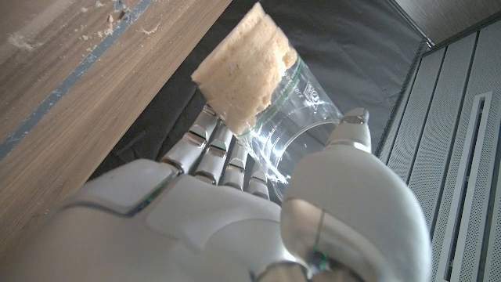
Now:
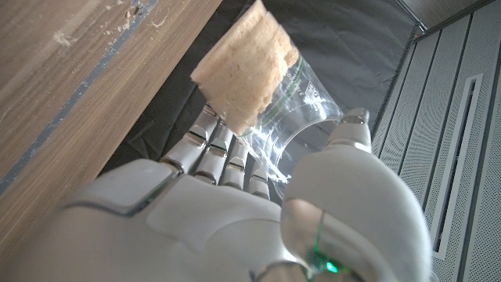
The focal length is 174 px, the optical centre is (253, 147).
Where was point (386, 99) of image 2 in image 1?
[392, 116]
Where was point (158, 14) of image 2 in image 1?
[149, 20]
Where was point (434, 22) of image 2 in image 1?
[439, 38]
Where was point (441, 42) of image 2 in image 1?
[446, 59]
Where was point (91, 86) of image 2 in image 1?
[65, 96]
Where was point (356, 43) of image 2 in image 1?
[361, 57]
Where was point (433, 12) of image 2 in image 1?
[438, 29]
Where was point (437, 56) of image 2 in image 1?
[443, 73]
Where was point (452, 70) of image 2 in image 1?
[459, 87]
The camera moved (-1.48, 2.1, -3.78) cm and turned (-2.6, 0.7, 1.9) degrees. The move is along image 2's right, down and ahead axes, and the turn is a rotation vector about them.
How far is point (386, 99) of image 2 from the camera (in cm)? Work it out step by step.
Same point in image 1: (392, 116)
Lens distortion: small
Without the rotation = (392, 116) rotated by (2.6, -0.7, -1.9) degrees = (389, 104)
Disparity in y = 104 - 99 = 5 px, too small to triangulate
Estimated depth ≈ 85.2 cm
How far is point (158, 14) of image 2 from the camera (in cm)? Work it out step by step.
Same point in image 1: (149, 20)
Lens distortion: small, but non-square pixels can throw off triangulation
Estimated depth ≈ 35.2 cm
